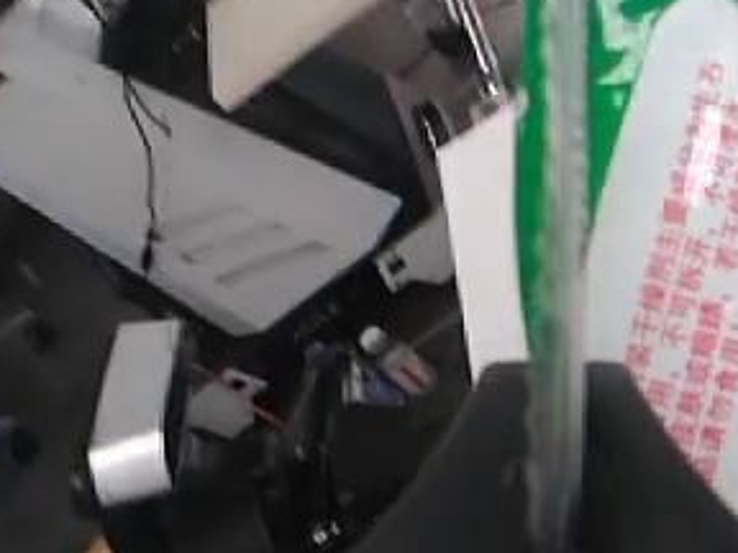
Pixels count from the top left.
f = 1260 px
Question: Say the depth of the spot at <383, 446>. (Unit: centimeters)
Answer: 46.0 centimeters

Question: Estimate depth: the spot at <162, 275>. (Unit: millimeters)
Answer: 2488 millimeters

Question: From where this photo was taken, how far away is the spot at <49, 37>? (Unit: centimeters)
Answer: 214.4 centimeters

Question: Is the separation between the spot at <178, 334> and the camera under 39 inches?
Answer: Yes

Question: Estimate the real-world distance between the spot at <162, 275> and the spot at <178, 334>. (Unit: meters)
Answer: 2.036 meters

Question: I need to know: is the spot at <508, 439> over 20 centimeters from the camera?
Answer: No

